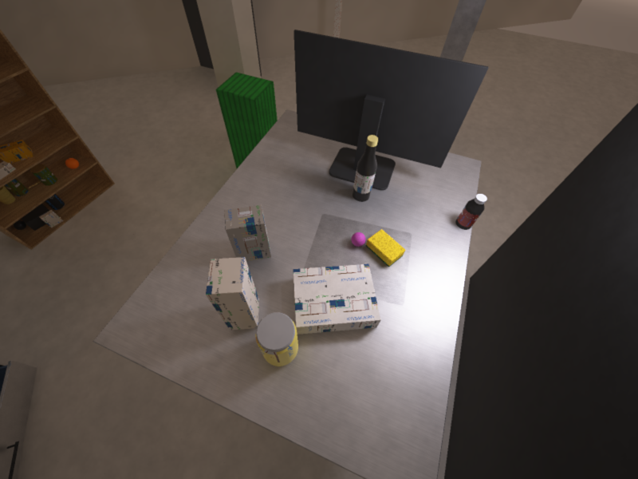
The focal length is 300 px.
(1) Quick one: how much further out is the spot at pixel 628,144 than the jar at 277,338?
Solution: 21.7 centimeters
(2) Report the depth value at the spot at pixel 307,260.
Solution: 87.0 centimeters
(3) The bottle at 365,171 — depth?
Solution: 89.6 centimeters
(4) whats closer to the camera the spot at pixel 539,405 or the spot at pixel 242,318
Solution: the spot at pixel 242,318
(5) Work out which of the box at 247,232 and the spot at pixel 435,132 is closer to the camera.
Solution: the box at 247,232
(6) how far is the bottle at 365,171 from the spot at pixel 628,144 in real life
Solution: 72.4 centimeters
